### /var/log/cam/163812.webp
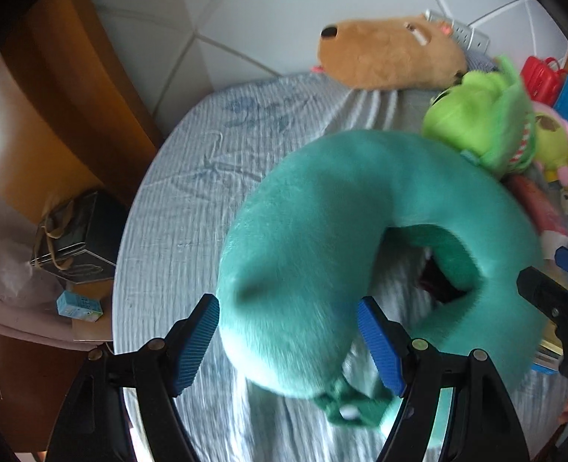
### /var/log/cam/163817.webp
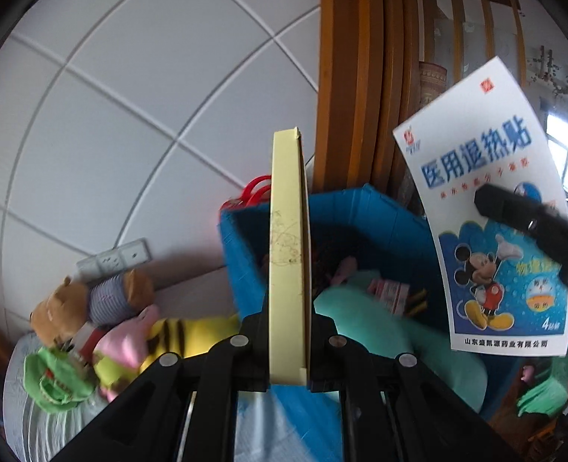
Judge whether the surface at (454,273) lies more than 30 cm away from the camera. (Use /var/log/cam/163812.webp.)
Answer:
no
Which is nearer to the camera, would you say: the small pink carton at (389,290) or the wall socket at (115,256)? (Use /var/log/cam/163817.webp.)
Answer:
the small pink carton
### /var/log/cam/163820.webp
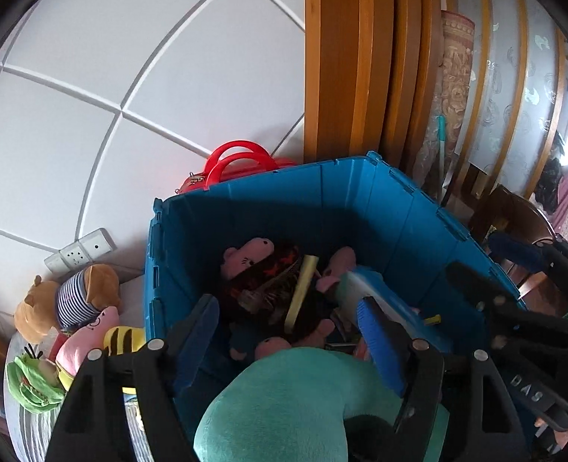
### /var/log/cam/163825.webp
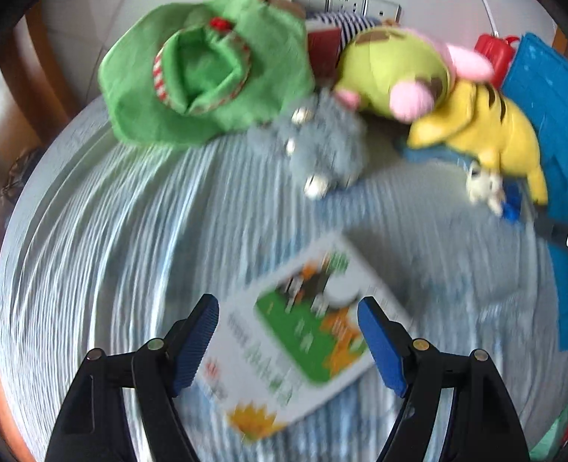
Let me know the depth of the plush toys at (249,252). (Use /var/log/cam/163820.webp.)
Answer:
40.3 cm
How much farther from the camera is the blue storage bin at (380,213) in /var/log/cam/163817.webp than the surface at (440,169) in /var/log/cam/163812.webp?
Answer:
42.5 cm
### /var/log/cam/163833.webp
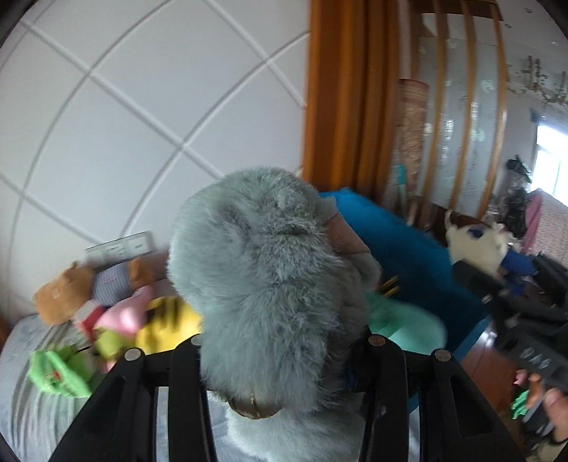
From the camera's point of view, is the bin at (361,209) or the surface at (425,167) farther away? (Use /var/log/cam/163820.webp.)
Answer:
the surface at (425,167)
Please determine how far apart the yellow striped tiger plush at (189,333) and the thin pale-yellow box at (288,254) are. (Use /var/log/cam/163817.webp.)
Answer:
43.9 cm
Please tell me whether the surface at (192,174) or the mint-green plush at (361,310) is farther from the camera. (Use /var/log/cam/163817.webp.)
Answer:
the surface at (192,174)
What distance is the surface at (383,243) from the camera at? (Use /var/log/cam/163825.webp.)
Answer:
20.0 cm
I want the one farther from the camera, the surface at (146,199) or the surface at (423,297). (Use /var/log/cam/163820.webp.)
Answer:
the surface at (146,199)
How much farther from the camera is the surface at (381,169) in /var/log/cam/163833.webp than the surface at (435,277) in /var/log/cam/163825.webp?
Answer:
81.5 cm
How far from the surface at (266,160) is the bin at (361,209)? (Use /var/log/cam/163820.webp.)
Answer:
22.2 cm
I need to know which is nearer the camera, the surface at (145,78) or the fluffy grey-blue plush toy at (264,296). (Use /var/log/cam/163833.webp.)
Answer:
the fluffy grey-blue plush toy at (264,296)
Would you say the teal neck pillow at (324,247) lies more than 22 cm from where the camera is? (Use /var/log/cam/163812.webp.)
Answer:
no
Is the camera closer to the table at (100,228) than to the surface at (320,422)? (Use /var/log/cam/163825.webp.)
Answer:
no
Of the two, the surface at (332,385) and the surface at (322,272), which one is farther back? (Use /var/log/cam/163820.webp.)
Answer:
the surface at (322,272)
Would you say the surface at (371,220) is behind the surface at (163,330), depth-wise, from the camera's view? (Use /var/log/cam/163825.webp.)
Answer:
yes
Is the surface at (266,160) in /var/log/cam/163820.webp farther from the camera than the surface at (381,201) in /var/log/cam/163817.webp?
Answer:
no
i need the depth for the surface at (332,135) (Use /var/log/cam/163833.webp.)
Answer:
80.5 cm
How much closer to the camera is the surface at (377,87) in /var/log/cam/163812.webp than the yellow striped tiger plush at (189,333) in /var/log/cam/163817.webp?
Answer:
10.9 cm
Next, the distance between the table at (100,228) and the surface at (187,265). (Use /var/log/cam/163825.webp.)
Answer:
13.3 cm
